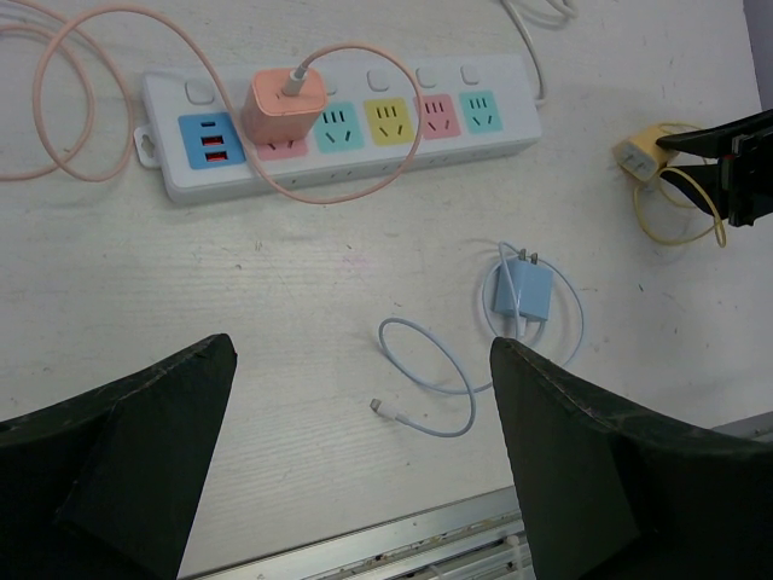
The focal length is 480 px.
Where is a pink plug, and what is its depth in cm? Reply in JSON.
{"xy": [280, 106], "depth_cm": 26.8}
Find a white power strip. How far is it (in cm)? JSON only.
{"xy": [338, 121], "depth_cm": 32.7}
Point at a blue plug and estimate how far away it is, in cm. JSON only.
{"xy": [522, 290], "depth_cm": 37.9}
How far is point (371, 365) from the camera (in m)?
0.350
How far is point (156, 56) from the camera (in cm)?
31.3
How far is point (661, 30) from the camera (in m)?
0.533
